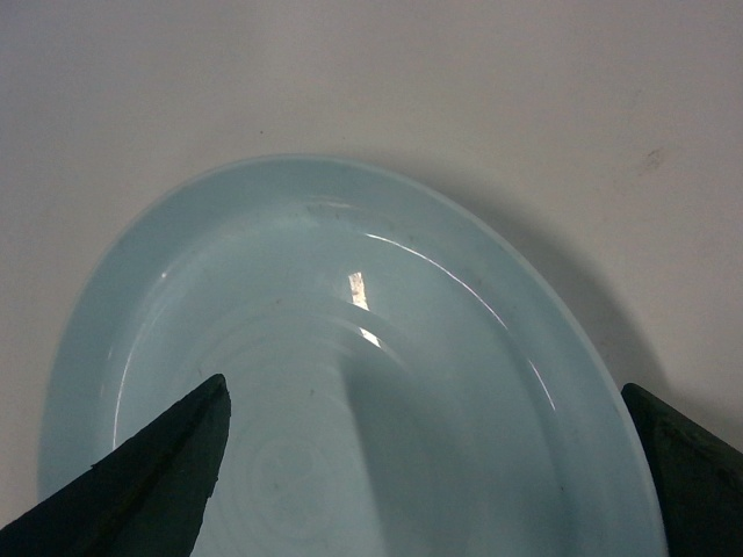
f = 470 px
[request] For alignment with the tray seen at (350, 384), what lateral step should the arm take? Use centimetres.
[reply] About 1.7 cm left.
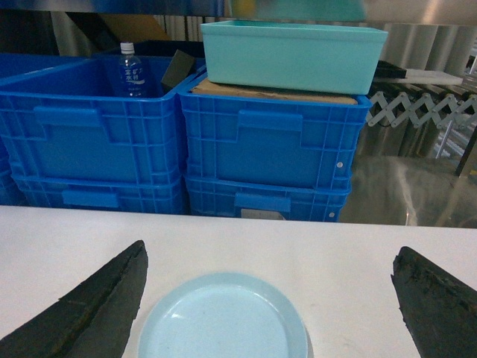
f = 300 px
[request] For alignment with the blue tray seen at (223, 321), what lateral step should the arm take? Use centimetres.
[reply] About 3.5 cm left.
